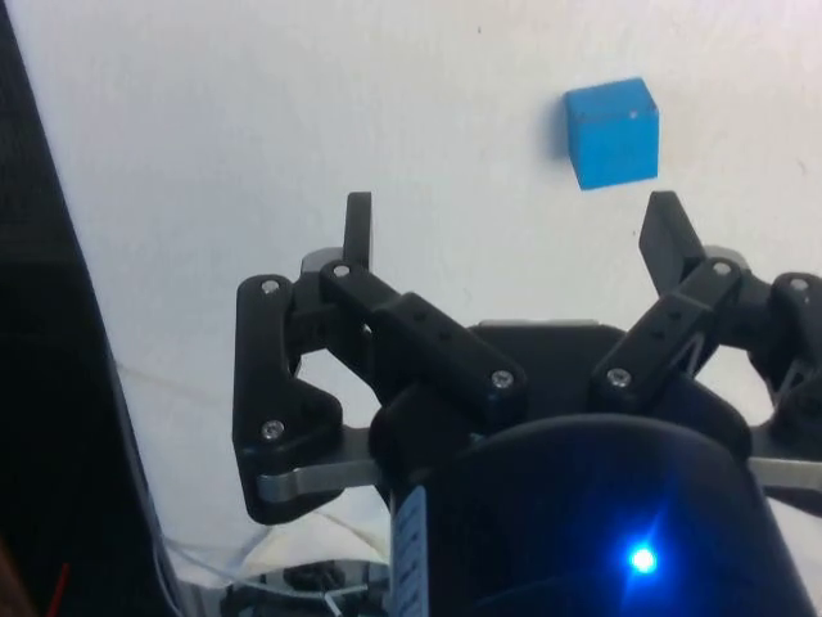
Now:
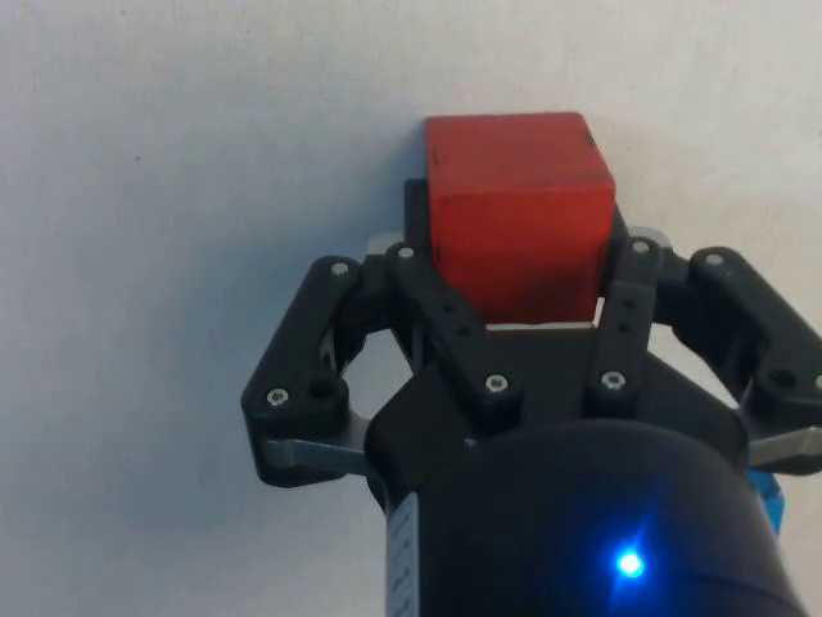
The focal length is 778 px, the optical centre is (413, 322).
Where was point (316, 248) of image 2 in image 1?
out of view
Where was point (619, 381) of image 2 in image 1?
moved
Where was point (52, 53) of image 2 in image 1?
out of view
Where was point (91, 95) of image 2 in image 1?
out of view
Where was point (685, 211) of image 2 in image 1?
out of view
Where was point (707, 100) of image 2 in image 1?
out of view
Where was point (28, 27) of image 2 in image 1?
out of view
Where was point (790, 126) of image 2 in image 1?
out of view
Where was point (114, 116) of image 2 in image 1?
out of view
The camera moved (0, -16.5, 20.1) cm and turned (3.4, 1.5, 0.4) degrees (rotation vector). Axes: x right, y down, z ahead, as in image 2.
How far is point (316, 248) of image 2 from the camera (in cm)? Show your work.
Match in image 1: out of view, so can't triangulate
Depth by eye ≈ 27.4 cm
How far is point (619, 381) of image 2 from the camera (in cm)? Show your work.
Match in image 1: it moved, so can't triangulate
Depth by eye ≈ 13.8 cm
